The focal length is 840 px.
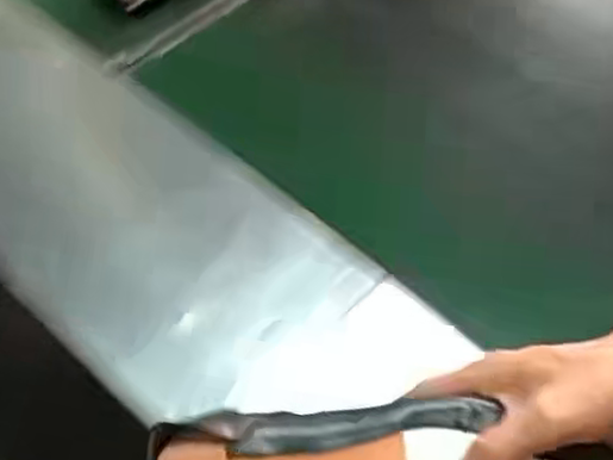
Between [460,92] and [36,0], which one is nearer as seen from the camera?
[460,92]

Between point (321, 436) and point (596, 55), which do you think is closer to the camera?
point (321, 436)

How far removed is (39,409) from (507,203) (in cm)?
84.5

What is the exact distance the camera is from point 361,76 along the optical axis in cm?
121.5

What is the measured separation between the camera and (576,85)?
111.7cm

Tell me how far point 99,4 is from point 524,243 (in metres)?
0.727

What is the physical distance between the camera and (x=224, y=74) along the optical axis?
1222 millimetres

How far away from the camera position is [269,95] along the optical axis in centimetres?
124.4

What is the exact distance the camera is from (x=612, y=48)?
3.438 ft

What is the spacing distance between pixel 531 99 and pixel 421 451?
32.27 inches

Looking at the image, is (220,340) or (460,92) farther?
(460,92)

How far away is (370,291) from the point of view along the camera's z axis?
29.83 inches

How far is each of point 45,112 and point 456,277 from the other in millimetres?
742

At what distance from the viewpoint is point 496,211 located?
1322 millimetres

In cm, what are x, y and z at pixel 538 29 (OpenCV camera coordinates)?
(29.6, -25.5, 106.7)

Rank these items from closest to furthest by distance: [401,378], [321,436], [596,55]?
[321,436], [401,378], [596,55]

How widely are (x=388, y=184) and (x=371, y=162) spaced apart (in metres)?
0.046

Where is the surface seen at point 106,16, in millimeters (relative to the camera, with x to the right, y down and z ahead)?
(-239, -256, 1050)

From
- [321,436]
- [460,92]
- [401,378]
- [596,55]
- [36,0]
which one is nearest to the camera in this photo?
[321,436]

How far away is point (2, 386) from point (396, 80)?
811 millimetres

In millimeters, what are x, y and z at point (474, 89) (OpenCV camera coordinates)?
(237, -196, 1183)

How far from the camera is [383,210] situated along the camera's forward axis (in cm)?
135.9

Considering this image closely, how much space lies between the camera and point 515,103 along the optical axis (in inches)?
46.22
